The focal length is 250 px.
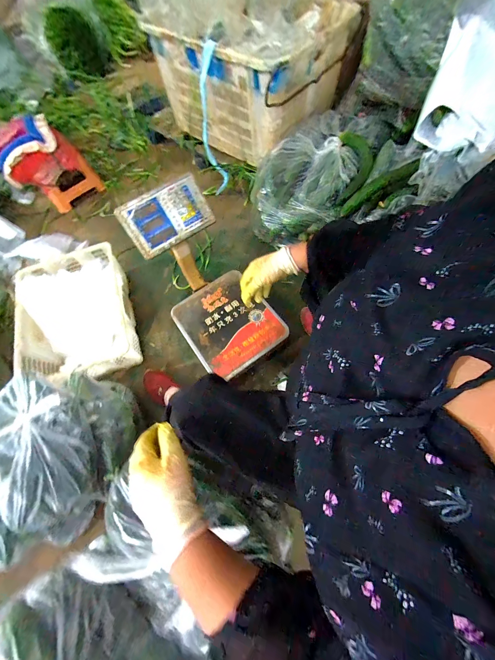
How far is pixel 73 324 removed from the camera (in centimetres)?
97.7

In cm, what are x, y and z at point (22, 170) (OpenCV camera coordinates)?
(-100.0, -70.9, 112.2)

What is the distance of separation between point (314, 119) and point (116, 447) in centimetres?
120.0

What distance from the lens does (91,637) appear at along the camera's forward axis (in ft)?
1.198

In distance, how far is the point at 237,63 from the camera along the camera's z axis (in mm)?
784

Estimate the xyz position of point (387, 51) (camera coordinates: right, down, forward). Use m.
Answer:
(0.378, -0.753, 0.683)

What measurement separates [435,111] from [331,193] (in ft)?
0.973

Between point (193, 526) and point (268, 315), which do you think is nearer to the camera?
point (193, 526)

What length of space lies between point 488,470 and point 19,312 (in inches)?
47.09

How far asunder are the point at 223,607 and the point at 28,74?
284.9cm

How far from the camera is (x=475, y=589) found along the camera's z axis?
130 mm

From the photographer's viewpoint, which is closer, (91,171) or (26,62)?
(91,171)

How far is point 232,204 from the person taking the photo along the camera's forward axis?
1264 mm

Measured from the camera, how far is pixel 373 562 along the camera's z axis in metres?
0.170

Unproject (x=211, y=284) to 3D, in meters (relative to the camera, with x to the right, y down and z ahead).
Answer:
(-0.134, -0.172, 0.951)

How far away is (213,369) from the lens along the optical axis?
806 millimetres

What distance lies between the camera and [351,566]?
0.576ft

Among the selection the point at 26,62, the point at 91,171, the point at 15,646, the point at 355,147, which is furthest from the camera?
the point at 26,62

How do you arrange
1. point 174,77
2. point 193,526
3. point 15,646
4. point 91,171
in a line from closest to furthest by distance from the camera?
1. point 193,526
2. point 15,646
3. point 174,77
4. point 91,171

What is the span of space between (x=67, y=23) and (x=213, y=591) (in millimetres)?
2260

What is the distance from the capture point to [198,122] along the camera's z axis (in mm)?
1109

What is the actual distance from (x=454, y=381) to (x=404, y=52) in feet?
3.209

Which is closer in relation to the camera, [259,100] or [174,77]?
[259,100]
